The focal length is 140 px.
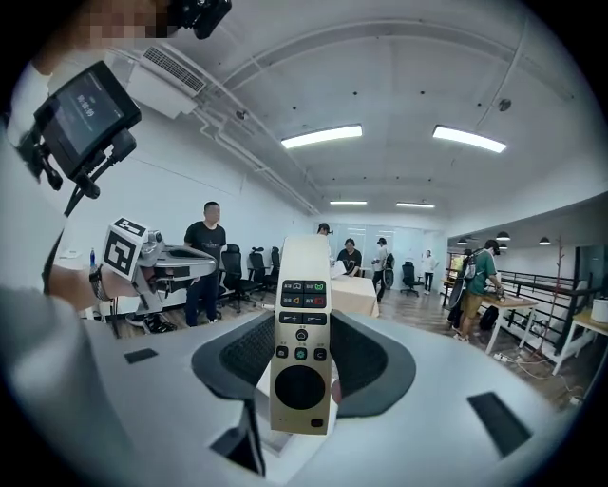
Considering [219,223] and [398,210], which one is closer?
[219,223]

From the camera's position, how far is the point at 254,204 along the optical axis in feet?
11.067

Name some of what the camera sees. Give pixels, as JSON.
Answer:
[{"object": "upright remote control", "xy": [302, 333]}]

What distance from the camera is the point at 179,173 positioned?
70.06 inches

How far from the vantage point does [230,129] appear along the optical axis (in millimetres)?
2233

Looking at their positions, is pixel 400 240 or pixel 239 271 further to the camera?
pixel 400 240

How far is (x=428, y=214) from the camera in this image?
4.363 m

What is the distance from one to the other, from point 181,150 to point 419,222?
23.045 ft

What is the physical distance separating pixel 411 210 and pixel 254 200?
18.036ft

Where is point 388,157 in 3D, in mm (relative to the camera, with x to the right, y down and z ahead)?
(2145, -2197, 3014)

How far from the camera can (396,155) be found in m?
2.861

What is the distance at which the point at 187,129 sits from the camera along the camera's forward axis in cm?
168.9

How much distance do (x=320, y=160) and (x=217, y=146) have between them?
2647 mm

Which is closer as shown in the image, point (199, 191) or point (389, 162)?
point (199, 191)

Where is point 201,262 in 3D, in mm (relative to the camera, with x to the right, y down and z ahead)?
(-176, 31, 220)

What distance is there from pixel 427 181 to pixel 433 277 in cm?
336.3

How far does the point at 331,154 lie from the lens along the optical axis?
335.9 cm

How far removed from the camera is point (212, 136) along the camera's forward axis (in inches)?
69.61
